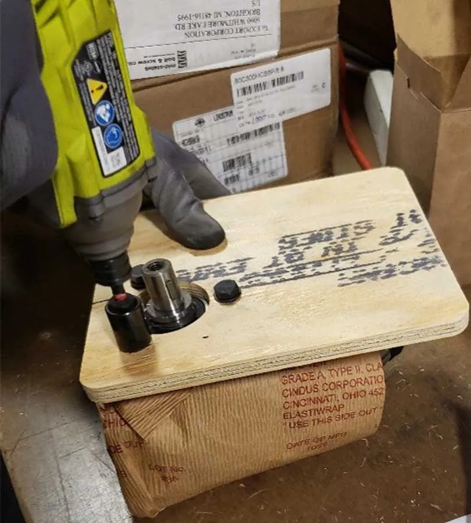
[request] Who is nearer to the camera, the cardboard box located at (x=255, y=142) or the gray work glove located at (x=185, y=194)?
[reply] Comparing the cardboard box located at (x=255, y=142) and the gray work glove located at (x=185, y=194), the smaller distance from the camera belongs to the gray work glove.
[request] What is the direct line distance between the gray work glove located at (x=185, y=194) and the cardboard box located at (x=255, y=142)? (in centimetres) Roughly is fine.
[reply] Straight-line distance, the gray work glove located at (x=185, y=194) to the cardboard box located at (x=255, y=142): 16 centimetres.
